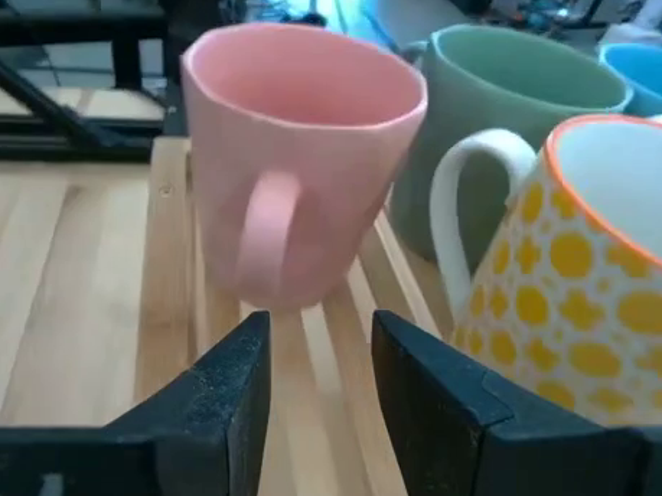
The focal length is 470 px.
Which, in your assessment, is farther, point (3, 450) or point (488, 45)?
point (488, 45)

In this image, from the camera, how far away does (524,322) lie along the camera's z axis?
144 millimetres

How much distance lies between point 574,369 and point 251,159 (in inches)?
4.24

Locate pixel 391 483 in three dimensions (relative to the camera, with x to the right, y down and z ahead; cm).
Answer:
(2.1, 8.4, 16.9)

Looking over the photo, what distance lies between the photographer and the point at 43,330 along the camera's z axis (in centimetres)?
36.3

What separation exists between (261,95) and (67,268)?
0.329m

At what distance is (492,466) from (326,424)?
0.138 metres

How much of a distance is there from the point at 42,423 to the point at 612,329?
0.350m

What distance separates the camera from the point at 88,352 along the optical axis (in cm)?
35.9

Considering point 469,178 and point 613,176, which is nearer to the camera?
point 613,176

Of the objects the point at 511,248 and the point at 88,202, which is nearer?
the point at 511,248

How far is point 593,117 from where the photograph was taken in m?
0.158

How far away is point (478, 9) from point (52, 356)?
4.326 meters

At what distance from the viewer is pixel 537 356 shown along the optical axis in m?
0.143

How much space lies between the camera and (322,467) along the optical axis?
0.167 m

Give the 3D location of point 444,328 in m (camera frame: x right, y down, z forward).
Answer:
(0.055, 0.039, 0.237)

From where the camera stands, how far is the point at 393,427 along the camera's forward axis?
0.307 feet

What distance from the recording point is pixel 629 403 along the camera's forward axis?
133 millimetres

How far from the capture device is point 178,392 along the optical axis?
0.214 feet

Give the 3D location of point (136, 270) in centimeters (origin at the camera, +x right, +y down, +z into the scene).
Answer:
(-18.4, 2.1, 42.8)

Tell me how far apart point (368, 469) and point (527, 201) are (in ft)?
0.350

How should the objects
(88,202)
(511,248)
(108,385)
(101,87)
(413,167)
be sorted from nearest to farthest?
(511,248) → (413,167) → (108,385) → (88,202) → (101,87)

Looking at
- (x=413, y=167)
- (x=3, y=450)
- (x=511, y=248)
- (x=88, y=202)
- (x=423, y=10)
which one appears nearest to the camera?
(x=3, y=450)
